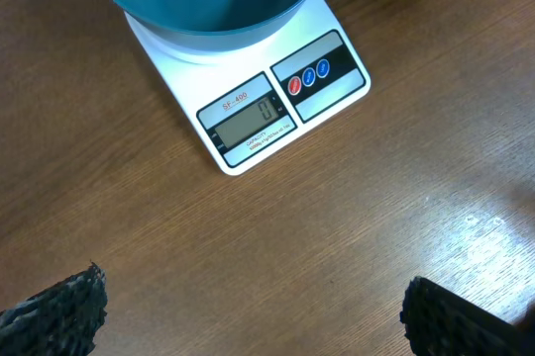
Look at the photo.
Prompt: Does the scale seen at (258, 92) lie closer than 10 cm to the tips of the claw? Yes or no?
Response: No.

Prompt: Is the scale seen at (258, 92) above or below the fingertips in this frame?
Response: Above.

